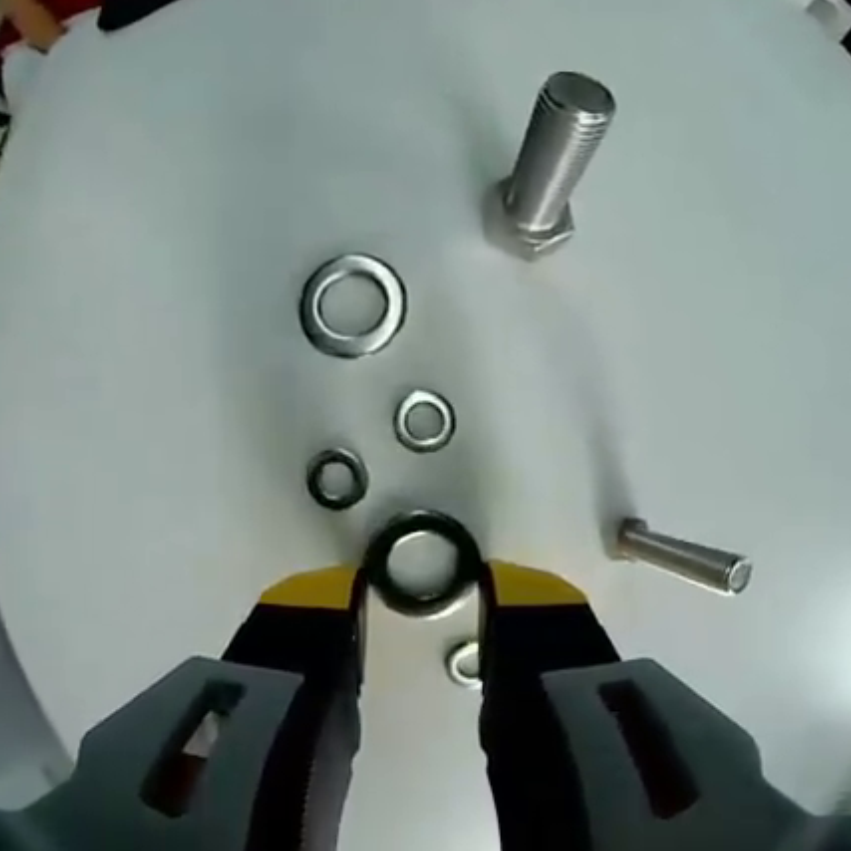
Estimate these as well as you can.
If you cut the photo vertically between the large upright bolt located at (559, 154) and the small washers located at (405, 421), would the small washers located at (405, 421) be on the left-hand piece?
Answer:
yes
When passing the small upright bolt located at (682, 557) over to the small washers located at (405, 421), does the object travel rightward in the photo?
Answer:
no
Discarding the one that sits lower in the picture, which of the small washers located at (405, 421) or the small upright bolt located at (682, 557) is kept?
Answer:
the small washers
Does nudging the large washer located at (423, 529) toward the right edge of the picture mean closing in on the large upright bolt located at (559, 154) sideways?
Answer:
yes
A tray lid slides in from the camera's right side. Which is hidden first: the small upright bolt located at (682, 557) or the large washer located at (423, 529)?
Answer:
the small upright bolt
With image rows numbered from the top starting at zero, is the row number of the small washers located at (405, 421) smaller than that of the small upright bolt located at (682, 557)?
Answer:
yes
